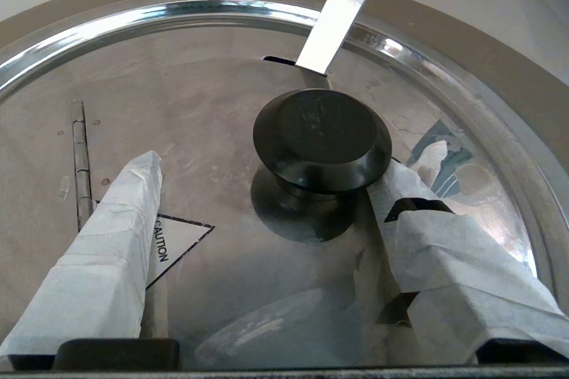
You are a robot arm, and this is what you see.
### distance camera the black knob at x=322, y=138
11.0 cm

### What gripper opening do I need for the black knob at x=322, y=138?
4.2 cm

